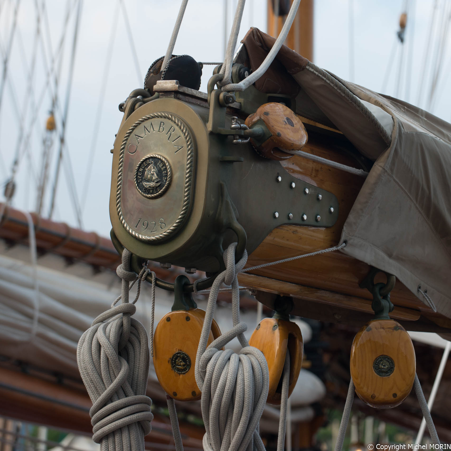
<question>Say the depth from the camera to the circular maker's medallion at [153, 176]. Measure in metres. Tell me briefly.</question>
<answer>Roughly 2.00 meters.</answer>
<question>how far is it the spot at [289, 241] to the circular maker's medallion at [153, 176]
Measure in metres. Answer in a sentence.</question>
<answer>My estimate is 0.41 meters.</answer>
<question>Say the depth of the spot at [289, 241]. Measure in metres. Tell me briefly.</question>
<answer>About 2.20 meters from the camera.</answer>
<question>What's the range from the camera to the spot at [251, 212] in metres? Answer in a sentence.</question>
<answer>That's 2.04 meters.</answer>
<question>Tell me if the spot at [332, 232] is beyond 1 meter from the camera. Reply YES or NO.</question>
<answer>YES</answer>
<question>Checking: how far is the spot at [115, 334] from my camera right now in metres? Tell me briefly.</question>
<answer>Approximately 2.06 meters.</answer>
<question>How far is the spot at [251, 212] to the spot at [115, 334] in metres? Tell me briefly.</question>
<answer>roughly 0.42 meters</answer>
